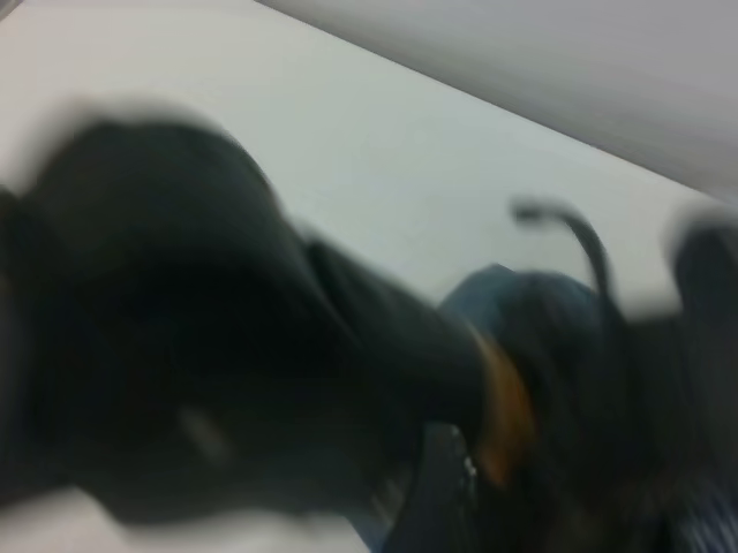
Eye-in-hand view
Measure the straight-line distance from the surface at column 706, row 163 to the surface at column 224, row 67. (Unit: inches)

about 18.3 inches

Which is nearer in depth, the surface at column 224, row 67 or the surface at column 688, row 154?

the surface at column 688, row 154

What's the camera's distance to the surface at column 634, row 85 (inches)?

about 22.8 inches

